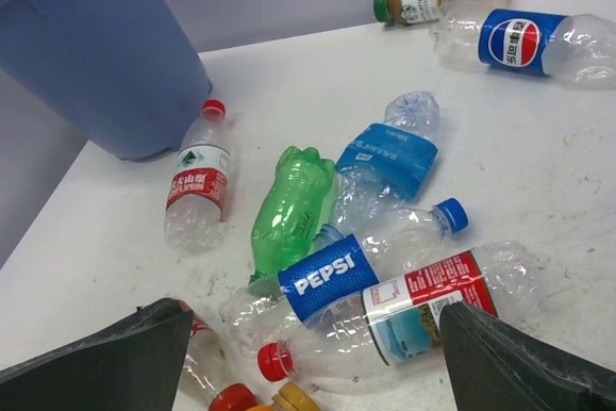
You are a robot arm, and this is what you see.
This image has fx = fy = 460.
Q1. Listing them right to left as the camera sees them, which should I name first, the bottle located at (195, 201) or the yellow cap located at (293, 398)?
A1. The yellow cap

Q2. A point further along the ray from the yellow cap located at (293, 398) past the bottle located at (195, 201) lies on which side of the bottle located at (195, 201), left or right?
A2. Left

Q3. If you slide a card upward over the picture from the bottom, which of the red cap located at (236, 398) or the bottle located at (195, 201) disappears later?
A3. The bottle

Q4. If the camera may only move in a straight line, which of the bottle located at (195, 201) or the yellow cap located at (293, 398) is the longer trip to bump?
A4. The bottle

